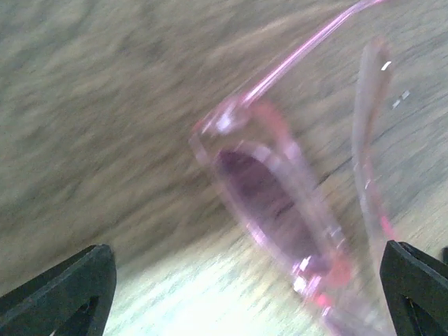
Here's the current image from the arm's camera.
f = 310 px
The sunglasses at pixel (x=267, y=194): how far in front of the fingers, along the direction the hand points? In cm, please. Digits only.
3.2
